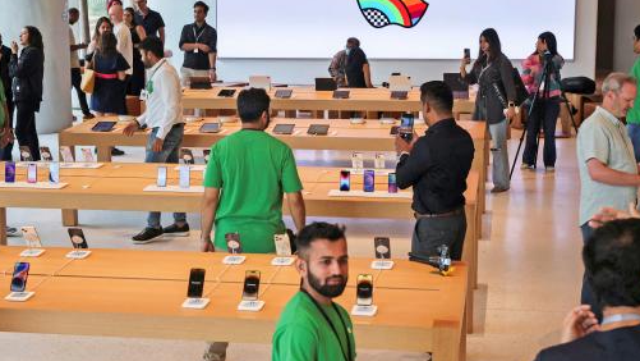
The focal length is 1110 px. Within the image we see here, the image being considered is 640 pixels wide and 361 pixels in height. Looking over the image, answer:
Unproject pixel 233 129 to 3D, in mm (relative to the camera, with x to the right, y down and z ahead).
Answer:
(-742, -431, 9474)

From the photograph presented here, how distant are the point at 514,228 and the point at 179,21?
1098 cm

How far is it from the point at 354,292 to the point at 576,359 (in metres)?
2.13

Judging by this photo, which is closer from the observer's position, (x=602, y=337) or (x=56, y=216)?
(x=602, y=337)

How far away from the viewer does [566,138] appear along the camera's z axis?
13.9 metres

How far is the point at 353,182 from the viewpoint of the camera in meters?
7.13

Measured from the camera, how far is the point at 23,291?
4.70 m

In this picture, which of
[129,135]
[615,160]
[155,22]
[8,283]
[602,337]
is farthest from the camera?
[155,22]

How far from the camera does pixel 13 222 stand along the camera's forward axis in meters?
9.21

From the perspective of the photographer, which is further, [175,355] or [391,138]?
[391,138]

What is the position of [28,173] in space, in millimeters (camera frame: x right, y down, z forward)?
(-1925, -45, 7281)

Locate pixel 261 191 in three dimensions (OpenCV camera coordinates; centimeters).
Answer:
(-29, 5, 547)

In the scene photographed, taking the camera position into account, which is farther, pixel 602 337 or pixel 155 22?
pixel 155 22

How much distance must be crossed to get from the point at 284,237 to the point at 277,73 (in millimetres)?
13054

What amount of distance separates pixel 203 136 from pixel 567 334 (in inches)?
259

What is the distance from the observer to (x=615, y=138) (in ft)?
19.1

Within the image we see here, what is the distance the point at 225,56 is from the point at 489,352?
495 inches

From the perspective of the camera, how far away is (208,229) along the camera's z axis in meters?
5.55

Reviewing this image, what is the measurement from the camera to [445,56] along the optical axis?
17.6m

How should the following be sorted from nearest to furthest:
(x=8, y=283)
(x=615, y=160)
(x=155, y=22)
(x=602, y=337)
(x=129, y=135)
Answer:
1. (x=602, y=337)
2. (x=8, y=283)
3. (x=615, y=160)
4. (x=129, y=135)
5. (x=155, y=22)

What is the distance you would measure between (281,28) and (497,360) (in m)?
12.5

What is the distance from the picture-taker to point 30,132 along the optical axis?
10462 mm

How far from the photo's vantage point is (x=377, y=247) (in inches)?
204
